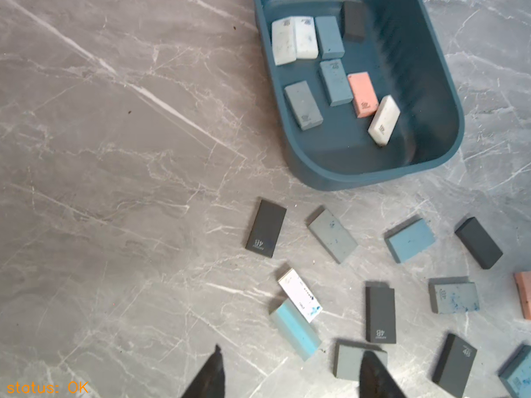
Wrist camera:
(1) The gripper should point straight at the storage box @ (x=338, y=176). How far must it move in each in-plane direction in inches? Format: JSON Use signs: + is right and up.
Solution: {"right_in": 1.3, "up_in": 0.1}
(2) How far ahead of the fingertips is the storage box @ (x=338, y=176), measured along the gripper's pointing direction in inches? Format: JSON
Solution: {"answer_in": 5.8}
